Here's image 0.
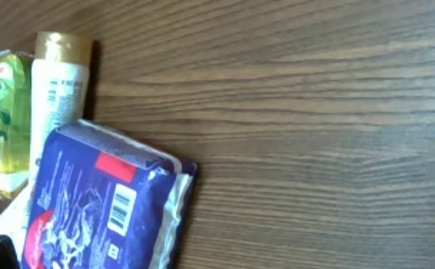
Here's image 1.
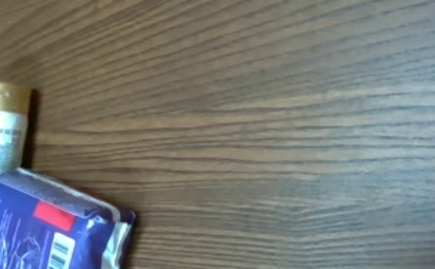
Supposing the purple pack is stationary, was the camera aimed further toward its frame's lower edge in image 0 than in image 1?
yes

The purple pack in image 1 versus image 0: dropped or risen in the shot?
dropped

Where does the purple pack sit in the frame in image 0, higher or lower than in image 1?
higher

